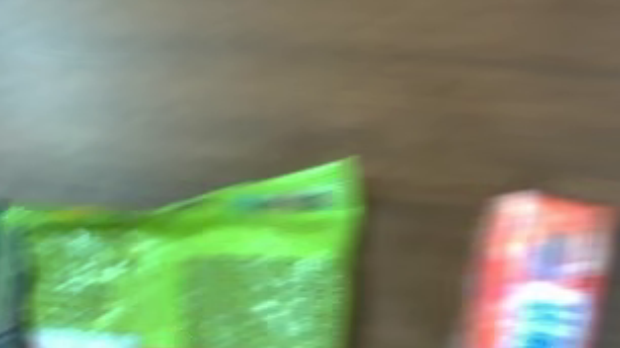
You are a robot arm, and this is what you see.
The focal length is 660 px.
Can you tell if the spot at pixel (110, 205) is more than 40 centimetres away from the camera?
no

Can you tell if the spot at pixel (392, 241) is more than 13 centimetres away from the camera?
yes

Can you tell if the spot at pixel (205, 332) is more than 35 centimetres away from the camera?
no

